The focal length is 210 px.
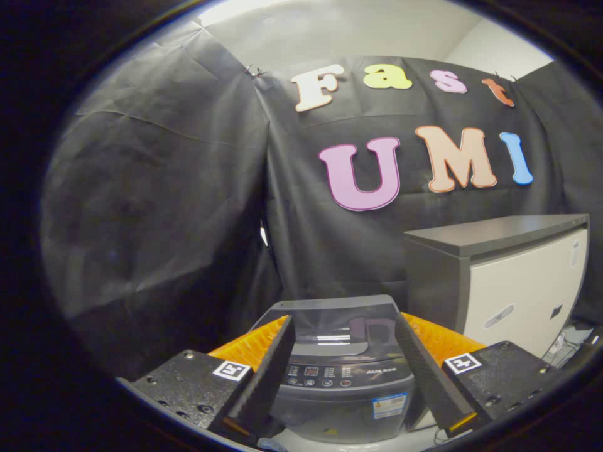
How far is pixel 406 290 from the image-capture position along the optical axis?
0.652 m

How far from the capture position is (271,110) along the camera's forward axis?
30.18 inches

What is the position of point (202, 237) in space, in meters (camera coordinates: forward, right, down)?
(0.466, -0.246, 0.029)

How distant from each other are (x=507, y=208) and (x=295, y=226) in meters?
0.858

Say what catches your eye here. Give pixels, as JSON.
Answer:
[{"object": "washing machine", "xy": [341, 389]}]

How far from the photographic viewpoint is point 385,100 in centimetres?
63.9

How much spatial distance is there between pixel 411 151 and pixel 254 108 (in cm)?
64.2

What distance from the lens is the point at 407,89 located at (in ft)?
2.003

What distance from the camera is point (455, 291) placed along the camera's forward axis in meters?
0.184

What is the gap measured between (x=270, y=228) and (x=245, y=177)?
21.4cm

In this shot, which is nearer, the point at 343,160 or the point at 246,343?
the point at 246,343

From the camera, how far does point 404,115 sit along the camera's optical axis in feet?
2.016

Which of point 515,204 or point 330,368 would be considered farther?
point 515,204

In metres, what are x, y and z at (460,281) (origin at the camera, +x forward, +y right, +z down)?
(0.173, 0.176, 0.073)

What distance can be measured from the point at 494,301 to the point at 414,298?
245 mm

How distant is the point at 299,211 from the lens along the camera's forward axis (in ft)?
2.503

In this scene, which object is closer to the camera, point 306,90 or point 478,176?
point 478,176

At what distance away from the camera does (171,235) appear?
392 mm
